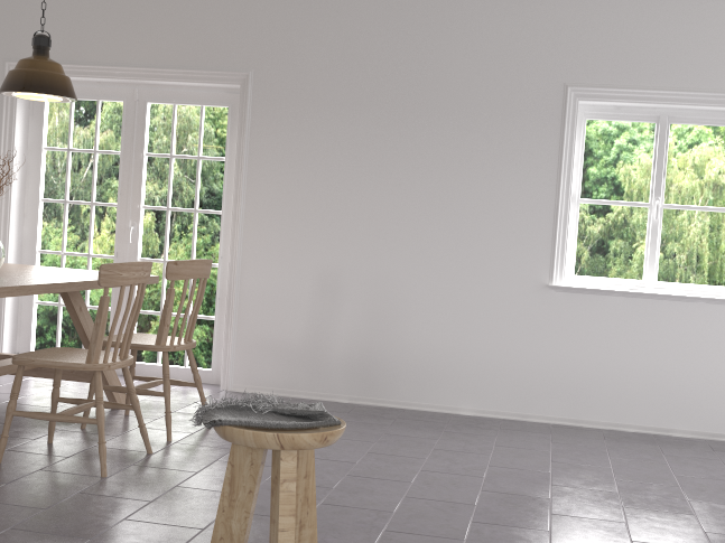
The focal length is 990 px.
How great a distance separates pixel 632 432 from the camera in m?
6.01

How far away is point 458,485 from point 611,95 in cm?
282

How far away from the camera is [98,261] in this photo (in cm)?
691

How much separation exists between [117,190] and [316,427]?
4177 mm

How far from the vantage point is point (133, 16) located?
21.6 feet

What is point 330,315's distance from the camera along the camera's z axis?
639 cm

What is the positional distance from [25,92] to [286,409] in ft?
9.76

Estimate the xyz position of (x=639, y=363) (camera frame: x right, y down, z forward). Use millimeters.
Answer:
(1688, 560, 6032)

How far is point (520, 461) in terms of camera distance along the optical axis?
16.4ft

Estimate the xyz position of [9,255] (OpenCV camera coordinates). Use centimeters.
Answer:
(-242, -11, 686)

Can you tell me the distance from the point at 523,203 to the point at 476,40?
1052 millimetres

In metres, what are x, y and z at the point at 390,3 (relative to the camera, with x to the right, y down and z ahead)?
(0.18, -1.69, 6.27)

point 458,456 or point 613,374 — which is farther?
point 613,374

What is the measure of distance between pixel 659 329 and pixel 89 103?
4.09 meters

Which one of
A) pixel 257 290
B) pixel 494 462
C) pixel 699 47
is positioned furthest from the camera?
pixel 257 290

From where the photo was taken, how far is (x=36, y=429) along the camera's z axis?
4.98 m

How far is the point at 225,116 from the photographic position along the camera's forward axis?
671 cm

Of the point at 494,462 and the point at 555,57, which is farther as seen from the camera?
the point at 555,57

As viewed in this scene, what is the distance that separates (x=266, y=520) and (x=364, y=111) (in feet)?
10.7

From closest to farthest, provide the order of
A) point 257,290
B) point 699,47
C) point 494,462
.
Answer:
1. point 494,462
2. point 699,47
3. point 257,290

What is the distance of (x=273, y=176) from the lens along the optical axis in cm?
644

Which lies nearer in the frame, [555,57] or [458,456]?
[458,456]

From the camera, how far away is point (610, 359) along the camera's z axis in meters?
6.06
